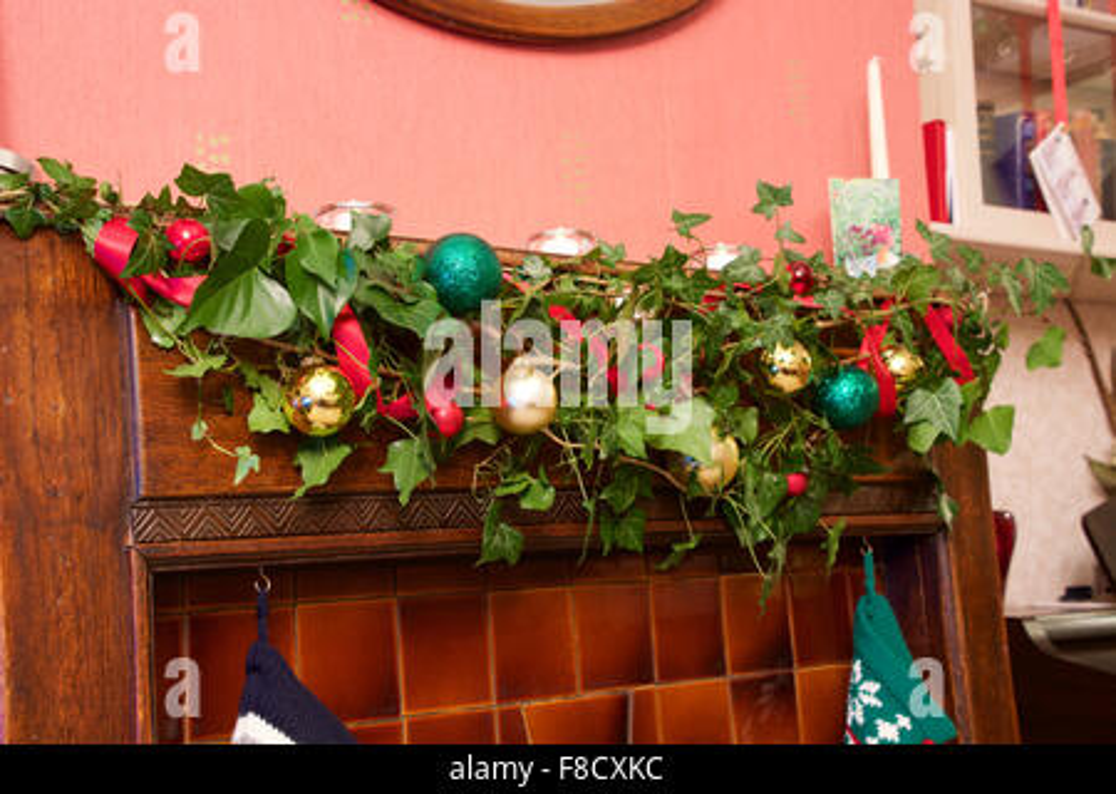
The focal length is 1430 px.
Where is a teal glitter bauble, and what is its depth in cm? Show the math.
Position in the image: (462, 271)
Opposite edges: (447, 236), (477, 308)
Apparent span = √((477 - 447)² + (308 - 236)²) = 78 px
Actual span ≈ 7.0 cm
Depth = focal length × actual span / apparent span = 1430 × 7.0 / 78 = 128.3 cm
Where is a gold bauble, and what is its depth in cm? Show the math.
Position in the image: (527, 400)
Opposite edges: (524, 435), (529, 363)
Apparent span = √((529 - 524)² + (435 - 363)²) = 72 px
Actual span ≈ 6.6 cm
Depth = focal length × actual span / apparent span = 1430 × 6.6 / 72 = 131.1 cm
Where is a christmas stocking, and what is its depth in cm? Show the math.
Position in the image: (889, 681)
Opposite edges: (864, 557), (903, 743)
Apparent span = √((903 - 864)² + (743 - 557)²) = 190 px
Actual span ≈ 21.8 cm
Depth = focal length × actual span / apparent span = 1430 × 21.8 / 190 = 164.1 cm
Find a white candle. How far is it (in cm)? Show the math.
Position in the image: (876, 120)
Opposite edges: (874, 58), (881, 177)
Apparent span = √((881 - 874)² + (177 - 58)²) = 119 px
Actual span ≈ 14.5 cm
Depth = focal length × actual span / apparent span = 1430 × 14.5 / 119 = 174.2 cm
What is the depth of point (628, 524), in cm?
148.5
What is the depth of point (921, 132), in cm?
192.6
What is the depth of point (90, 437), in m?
1.24
